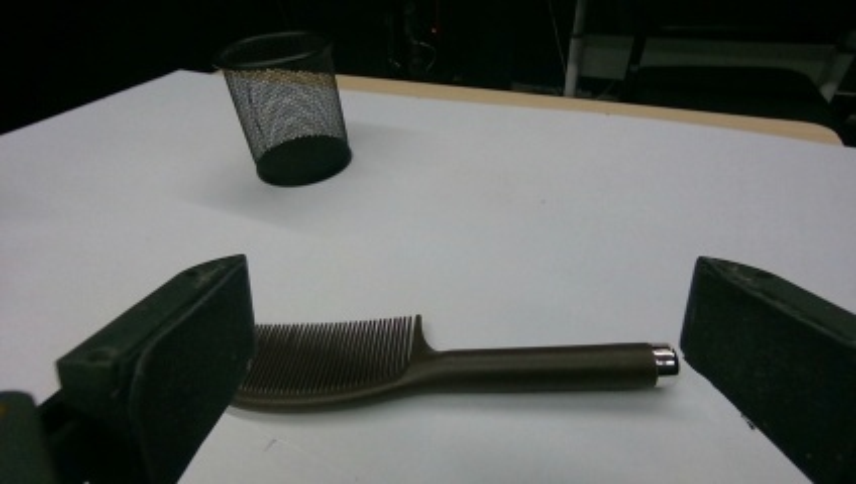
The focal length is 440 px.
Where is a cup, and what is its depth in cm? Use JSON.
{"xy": [277, 69], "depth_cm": 29.7}
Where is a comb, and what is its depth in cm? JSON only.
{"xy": [328, 366], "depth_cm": 21.0}
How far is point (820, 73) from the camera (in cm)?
119.7
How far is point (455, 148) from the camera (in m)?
0.39
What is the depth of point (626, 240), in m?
0.27
